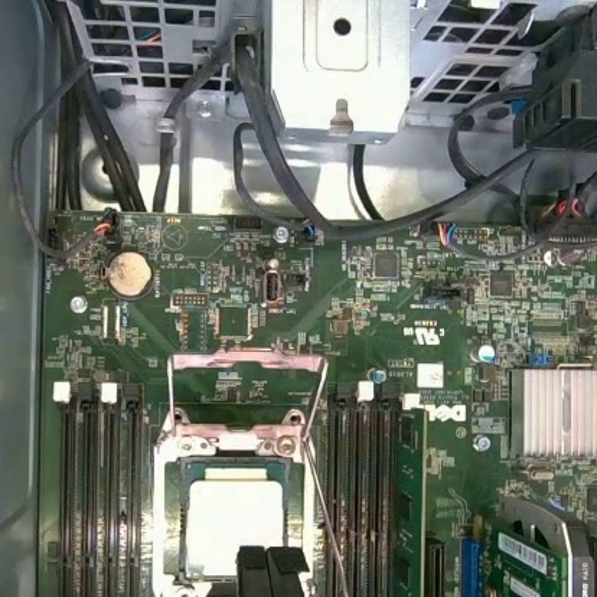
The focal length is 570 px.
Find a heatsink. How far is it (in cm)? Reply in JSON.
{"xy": [561, 411], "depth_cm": 27.4}
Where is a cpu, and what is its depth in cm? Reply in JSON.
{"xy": [237, 525], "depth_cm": 26.4}
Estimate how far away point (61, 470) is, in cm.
26.4
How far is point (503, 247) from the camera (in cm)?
28.5
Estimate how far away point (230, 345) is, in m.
0.274
